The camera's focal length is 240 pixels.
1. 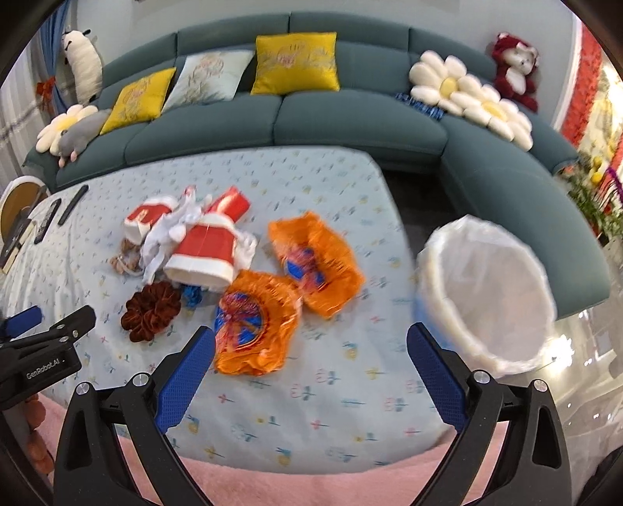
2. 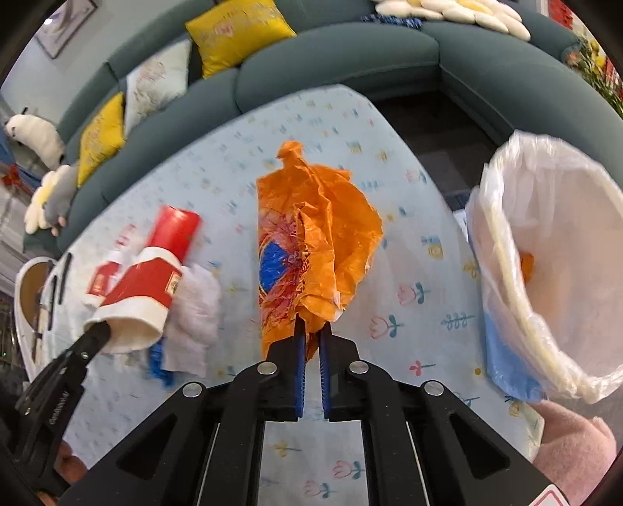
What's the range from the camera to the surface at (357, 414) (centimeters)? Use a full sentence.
As far as I can tell, the surface at (357, 414) is 6.3 centimeters from the camera.
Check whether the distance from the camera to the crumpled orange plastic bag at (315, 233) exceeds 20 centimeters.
Nope
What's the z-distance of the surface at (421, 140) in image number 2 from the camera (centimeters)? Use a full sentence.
The z-distance from the camera to the surface at (421, 140) in image number 2 is 77.5 centimeters.
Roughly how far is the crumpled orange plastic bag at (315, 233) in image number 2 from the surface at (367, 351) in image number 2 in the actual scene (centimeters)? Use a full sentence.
The distance of the crumpled orange plastic bag at (315, 233) in image number 2 from the surface at (367, 351) in image number 2 is about 9.0 centimeters.
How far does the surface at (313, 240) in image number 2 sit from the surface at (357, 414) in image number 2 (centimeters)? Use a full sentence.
The Euclidean distance from the surface at (357, 414) in image number 2 to the surface at (313, 240) in image number 2 measures 8.1 centimeters.
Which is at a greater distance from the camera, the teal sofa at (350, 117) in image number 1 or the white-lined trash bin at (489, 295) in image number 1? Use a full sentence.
From the camera's viewpoint, the farther of the teal sofa at (350, 117) in image number 1 and the white-lined trash bin at (489, 295) in image number 1 is the teal sofa.
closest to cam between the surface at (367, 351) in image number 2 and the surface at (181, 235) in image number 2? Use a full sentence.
Weighing the surface at (367, 351) in image number 2 against the surface at (181, 235) in image number 2 for camera distance, the nearer is the surface at (367, 351) in image number 2.
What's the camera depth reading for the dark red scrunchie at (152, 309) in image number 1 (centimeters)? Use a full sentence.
The dark red scrunchie at (152, 309) in image number 1 appears at a camera distance of 23.8 centimeters.
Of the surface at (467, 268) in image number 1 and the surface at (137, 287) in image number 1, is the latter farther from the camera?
Nope
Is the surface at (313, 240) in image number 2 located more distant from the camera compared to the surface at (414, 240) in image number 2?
Nope
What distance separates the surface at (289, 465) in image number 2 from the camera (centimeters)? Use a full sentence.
As far as I can tell, the surface at (289, 465) in image number 2 is 13.1 centimeters from the camera.
